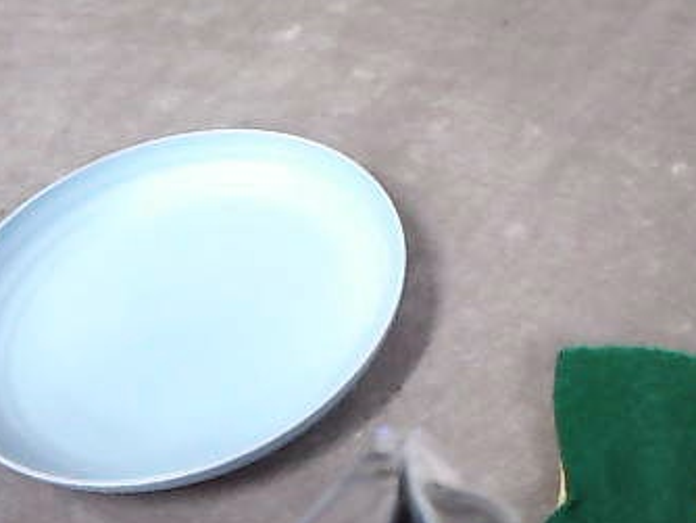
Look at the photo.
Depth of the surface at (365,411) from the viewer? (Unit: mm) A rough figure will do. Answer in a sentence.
The surface at (365,411) lies at roughly 372 millimeters from the camera.
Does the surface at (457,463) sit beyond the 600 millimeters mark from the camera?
Nope
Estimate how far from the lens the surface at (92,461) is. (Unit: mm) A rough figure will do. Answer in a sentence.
The distance from the camera to the surface at (92,461) is 366 millimeters.
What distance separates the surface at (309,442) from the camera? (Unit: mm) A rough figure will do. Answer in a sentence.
Seen from the camera, the surface at (309,442) lies at a depth of 367 millimeters.
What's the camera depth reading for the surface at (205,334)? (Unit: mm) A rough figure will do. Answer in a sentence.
Looking through the camera, the surface at (205,334) is about 408 millimeters away.
